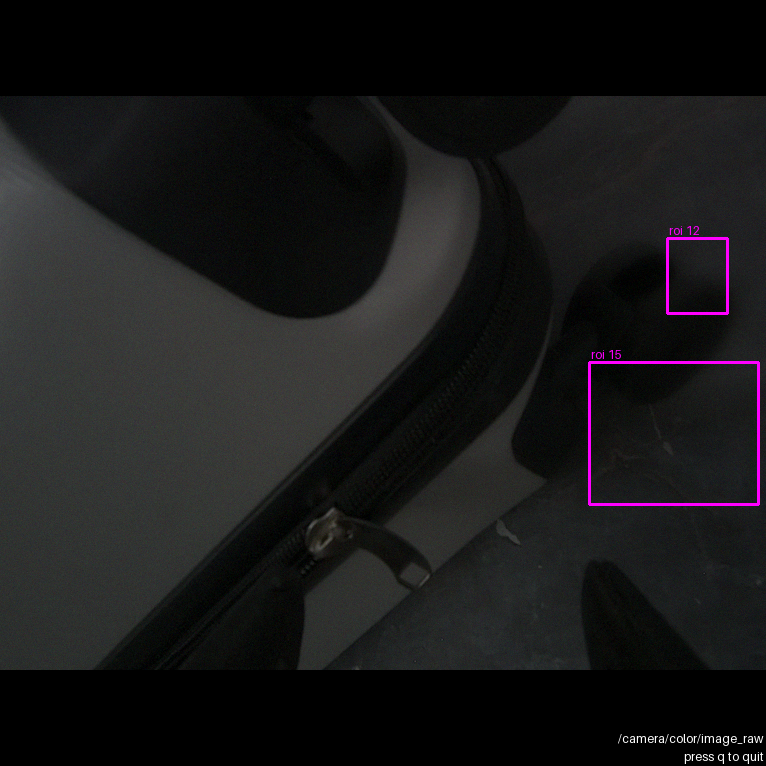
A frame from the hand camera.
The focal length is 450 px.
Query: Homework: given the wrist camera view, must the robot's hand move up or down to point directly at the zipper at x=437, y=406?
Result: Up.
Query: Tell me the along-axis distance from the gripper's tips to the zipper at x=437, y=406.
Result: 0.040m.
